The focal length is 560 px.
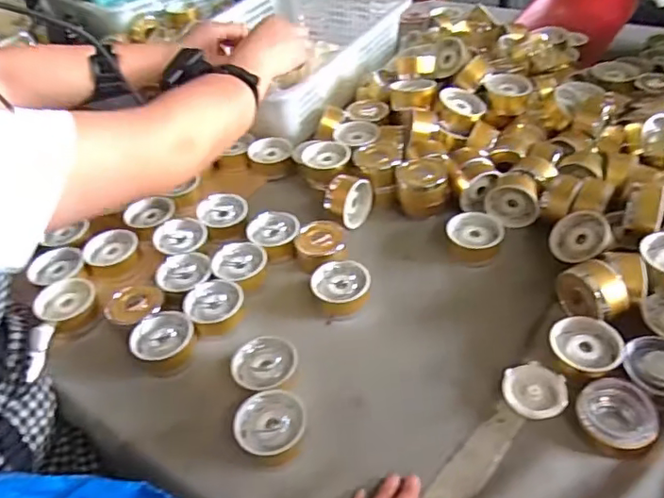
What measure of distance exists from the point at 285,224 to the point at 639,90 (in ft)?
2.123

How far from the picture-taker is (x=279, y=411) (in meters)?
0.552

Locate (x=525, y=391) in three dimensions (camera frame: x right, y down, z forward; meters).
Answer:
(0.198, 0.146, 0.565)

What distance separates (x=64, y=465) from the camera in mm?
651

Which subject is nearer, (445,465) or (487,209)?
(445,465)

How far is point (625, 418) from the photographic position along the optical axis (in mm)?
530

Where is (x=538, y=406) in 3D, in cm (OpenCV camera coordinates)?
(20.5, 15.6, 55.2)

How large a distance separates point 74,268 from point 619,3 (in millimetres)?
1087

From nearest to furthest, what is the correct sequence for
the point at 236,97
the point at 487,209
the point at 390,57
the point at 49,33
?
1. the point at 236,97
2. the point at 487,209
3. the point at 390,57
4. the point at 49,33

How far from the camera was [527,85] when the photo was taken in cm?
85.1

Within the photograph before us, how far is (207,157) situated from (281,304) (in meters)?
0.205

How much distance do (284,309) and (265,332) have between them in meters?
0.040

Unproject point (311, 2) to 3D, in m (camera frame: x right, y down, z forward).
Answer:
(-0.050, -0.614, 1.390)

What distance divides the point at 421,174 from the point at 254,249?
0.811ft

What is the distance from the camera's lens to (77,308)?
694 millimetres

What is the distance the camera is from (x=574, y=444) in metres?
0.529

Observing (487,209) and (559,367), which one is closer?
(559,367)

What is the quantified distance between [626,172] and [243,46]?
1.820ft

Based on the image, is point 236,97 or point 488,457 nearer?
point 488,457

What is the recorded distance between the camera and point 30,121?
0.483 metres

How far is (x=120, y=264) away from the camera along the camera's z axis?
0.765m

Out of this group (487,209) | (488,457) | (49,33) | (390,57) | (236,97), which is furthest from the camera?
(49,33)

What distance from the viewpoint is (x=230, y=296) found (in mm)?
668
